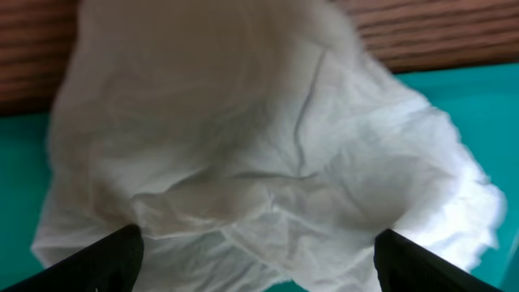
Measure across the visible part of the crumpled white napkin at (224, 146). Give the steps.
Physical size ≈ 15.8 cm
Edges: (48, 146), (464, 146)
Size in pixels = 464 - 48 = 416 px
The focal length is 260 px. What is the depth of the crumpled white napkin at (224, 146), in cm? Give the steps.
Distance = focal length × physical size / size in pixels = 260 × 15.8 / 416 = 9.9 cm
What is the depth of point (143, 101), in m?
0.087
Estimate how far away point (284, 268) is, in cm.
10.9
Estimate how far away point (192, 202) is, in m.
0.097
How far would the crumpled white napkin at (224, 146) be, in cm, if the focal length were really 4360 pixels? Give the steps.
Distance = focal length × physical size / size in pixels = 4360 × 15.8 / 416 = 165.6 cm
